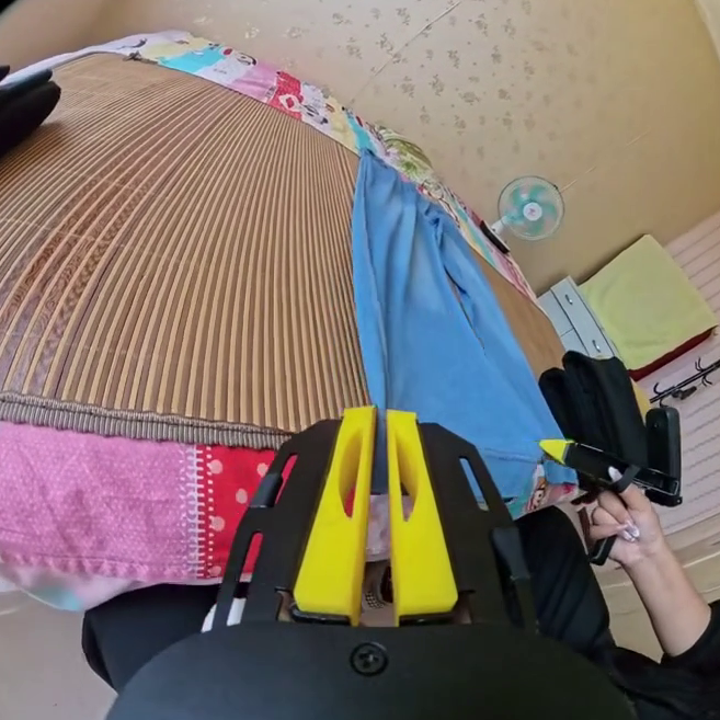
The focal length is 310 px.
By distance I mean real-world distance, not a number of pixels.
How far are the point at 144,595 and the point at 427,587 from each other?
0.209m

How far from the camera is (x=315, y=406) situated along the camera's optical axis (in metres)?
0.222

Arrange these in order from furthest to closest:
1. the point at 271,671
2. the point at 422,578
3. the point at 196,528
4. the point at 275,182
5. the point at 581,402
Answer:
1. the point at 581,402
2. the point at 275,182
3. the point at 196,528
4. the point at 422,578
5. the point at 271,671

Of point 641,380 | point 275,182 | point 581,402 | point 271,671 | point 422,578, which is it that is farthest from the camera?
point 641,380

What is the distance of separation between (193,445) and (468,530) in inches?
5.98

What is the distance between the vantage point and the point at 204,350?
0.194 metres

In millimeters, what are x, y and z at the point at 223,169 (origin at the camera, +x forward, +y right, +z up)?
(333, -169, 241)

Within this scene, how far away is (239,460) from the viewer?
0.552 feet

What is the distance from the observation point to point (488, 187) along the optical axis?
1.515 m

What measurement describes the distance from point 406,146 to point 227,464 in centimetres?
135.7

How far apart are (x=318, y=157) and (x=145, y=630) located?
0.711 meters

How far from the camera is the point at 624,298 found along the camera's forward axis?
1.758 meters

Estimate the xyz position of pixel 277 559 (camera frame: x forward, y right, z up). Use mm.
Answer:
(62, -21, -46)

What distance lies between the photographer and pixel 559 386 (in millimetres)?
635

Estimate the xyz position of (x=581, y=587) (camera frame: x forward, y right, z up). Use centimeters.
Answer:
(35.2, 38.6, -37.9)

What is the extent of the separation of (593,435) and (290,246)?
27.38 inches

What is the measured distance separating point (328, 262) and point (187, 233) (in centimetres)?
15.6

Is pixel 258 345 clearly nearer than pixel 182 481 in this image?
No

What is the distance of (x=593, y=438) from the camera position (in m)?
0.553

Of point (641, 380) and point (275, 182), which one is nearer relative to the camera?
point (275, 182)

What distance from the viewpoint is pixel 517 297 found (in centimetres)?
107.8

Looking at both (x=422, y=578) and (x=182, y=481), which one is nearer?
(x=422, y=578)

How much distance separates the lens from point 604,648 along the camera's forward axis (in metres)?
0.245
